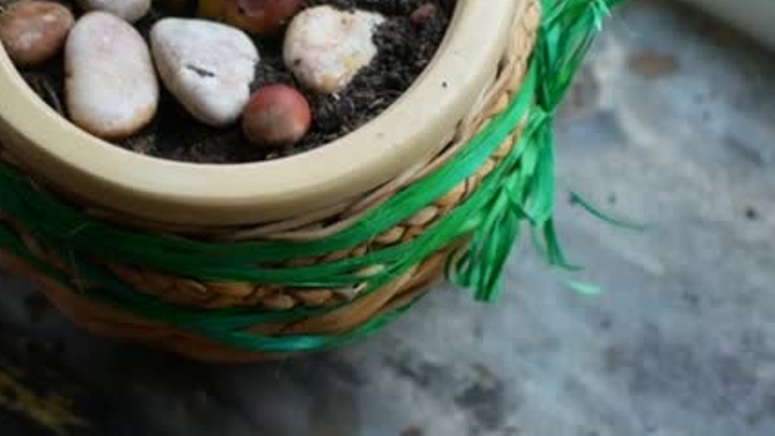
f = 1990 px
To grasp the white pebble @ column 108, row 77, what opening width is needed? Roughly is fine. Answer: 24 mm
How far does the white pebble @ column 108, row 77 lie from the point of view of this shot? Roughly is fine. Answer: 526 mm
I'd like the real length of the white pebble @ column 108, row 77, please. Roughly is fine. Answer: 34 mm
